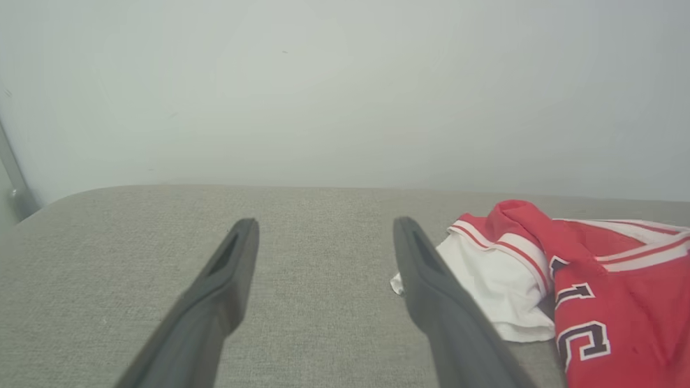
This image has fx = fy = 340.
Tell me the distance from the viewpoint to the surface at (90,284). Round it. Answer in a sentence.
The surface at (90,284) sits about 28 centimetres away.
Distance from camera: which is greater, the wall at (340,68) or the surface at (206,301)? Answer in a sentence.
That's the wall at (340,68).
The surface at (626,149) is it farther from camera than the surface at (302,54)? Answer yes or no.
Yes.
